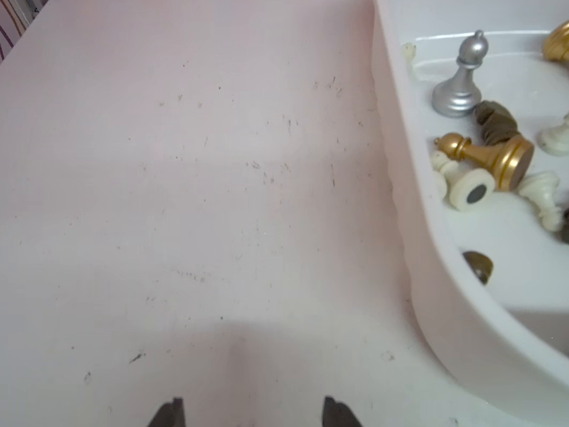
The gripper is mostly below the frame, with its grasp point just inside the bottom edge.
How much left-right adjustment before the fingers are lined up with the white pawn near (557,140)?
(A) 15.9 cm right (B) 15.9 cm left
A
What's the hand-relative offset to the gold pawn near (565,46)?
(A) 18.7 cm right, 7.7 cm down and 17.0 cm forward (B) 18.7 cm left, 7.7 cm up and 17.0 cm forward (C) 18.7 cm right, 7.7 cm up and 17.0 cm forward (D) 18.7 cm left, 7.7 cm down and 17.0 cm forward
C
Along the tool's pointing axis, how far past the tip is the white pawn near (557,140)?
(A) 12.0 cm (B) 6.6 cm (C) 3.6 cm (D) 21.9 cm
A
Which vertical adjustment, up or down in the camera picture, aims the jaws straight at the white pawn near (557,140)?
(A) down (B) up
B
